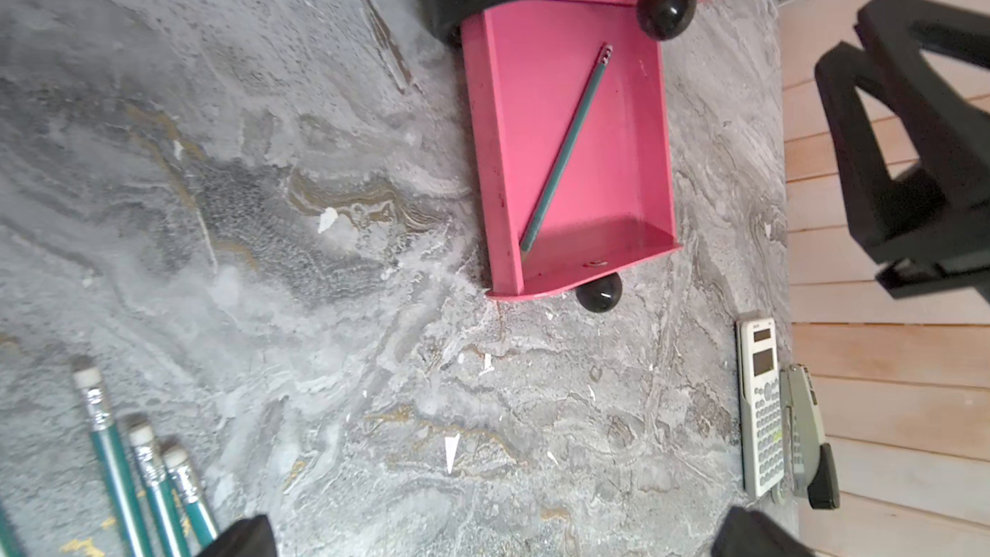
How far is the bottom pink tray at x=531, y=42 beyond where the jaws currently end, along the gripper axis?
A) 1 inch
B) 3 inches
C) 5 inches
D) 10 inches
D) 10 inches
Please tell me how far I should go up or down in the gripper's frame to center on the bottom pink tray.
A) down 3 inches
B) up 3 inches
B) up 3 inches
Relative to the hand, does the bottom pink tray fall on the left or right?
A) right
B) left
A) right
